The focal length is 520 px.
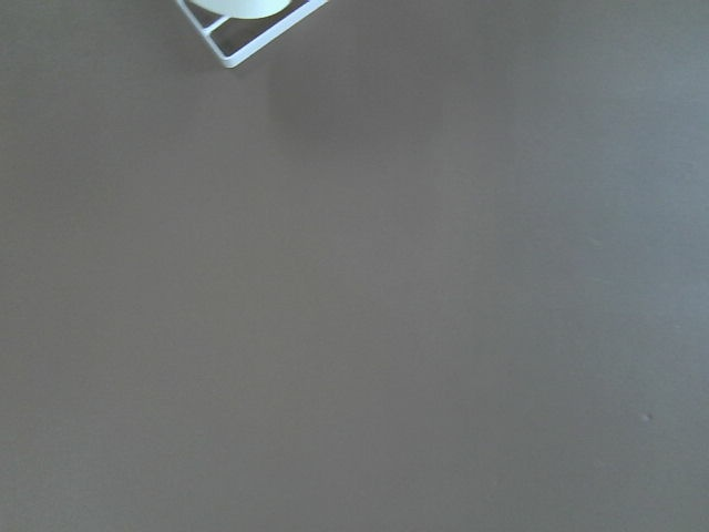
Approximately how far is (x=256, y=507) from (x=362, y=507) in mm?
65

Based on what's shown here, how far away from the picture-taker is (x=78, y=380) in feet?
0.996

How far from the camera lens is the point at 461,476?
33.1cm

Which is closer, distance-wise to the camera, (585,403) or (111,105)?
(111,105)

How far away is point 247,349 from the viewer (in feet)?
1.026

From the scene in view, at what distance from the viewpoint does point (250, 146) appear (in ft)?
1.020

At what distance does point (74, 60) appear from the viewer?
0.986ft

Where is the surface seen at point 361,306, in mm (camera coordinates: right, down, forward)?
(4, 23, 321)

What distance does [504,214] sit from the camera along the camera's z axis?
1.086ft

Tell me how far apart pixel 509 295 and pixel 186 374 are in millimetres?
207

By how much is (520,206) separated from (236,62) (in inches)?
7.78

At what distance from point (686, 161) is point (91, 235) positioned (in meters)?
0.384

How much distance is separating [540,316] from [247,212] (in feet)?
0.649

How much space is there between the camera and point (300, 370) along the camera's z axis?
0.317 m

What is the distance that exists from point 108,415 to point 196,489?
69mm

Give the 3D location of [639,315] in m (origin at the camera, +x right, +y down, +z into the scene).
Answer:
(0.190, 0.031, 0.344)

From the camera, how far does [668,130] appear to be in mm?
344

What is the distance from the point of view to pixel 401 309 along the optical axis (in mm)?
324

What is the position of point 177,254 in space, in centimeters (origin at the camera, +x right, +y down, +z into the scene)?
(-10.6, -0.9, 30.8)

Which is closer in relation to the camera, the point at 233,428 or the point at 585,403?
the point at 233,428

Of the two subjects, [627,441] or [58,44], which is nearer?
[58,44]
